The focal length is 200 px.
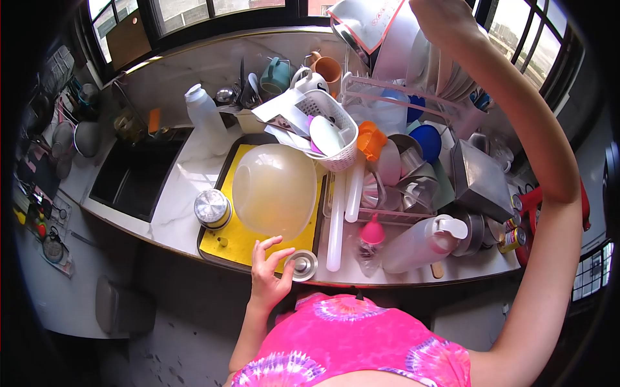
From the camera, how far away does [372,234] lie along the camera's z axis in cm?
46.4

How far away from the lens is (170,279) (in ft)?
2.977

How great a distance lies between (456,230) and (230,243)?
0.531 meters

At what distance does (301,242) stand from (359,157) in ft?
0.862

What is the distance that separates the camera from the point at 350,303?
13.37 inches

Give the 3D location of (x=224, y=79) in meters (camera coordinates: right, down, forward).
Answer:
(-0.336, -0.418, 0.579)

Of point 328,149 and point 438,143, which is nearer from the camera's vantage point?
point 328,149

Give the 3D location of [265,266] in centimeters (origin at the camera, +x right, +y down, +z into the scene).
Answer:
(-8.2, 11.6, 29.7)

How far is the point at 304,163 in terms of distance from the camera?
40.5 centimetres

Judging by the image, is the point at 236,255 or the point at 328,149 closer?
the point at 328,149

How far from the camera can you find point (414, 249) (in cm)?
34.1

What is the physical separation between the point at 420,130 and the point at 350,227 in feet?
1.201

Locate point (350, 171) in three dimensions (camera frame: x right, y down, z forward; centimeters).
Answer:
(8.2, -5.4, 47.2)

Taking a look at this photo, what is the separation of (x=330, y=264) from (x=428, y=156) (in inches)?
15.58

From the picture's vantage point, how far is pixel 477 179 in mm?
372

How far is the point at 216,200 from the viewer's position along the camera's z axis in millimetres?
500

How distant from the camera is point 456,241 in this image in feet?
0.869

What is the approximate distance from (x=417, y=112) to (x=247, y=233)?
63.7cm

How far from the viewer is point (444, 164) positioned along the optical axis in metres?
0.483

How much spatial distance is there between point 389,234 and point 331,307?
31.3cm
